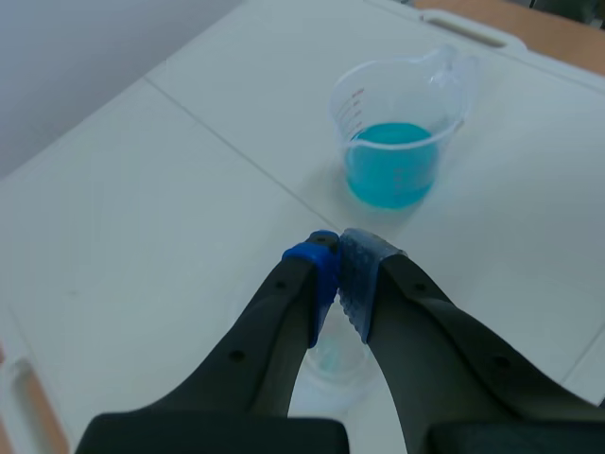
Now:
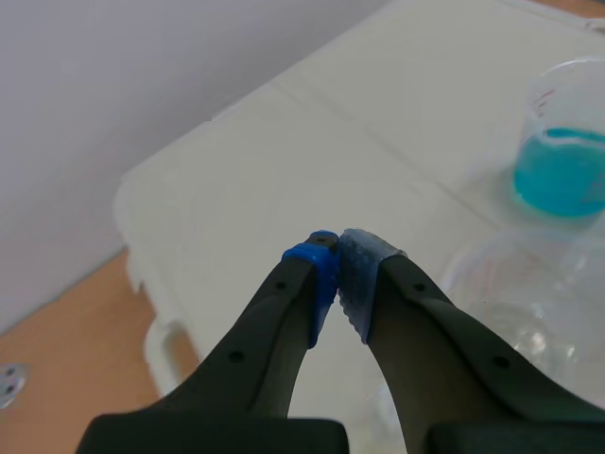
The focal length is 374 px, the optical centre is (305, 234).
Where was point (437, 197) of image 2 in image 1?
[279, 199]
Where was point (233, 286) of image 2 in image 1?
[83, 314]
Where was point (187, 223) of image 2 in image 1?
[38, 253]
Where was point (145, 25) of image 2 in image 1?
out of view
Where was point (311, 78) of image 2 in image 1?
[166, 84]
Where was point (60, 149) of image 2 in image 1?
out of view
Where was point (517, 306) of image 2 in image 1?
hidden
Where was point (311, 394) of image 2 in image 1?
hidden
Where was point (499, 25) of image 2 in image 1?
[344, 18]
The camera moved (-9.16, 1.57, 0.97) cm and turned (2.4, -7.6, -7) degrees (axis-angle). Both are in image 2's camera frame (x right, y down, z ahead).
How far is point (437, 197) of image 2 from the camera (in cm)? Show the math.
Same point in image 1: (279, 199)
Lens distortion: small
Without the rotation = (279, 199) rotated by (-2.4, 7.6, 7) degrees = (332, 215)
Parallax in x = 332 - 437 = -105 px
Pixels from centre = 332 - 305 = 27 px
Depth = (focal length * move right - pixels from centre * move ahead) / parallax = (374 * (-9.16) - 27 * 0.97) / (-105) = (-3425.84 - 26.19) / (-105) = -3452.03 / (-105) = 32.9 cm
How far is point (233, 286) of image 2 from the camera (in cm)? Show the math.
Same point in image 1: (83, 314)
Lens distortion: small
Without the rotation = (83, 314) rotated by (-2.4, 7.6, 7) degrees = (136, 301)
Parallax in x = 136 - 233 = -97 px
Pixels from centre = 136 - 305 = -169 px
Depth = (focal length * move right - pixels from centre * move ahead) / parallax = (374 * (-9.16) - (-169) * 0.97) / (-97) = (-3425.84 - (-163.93)) / (-97) = -3261.91 / (-97) = 33.6 cm
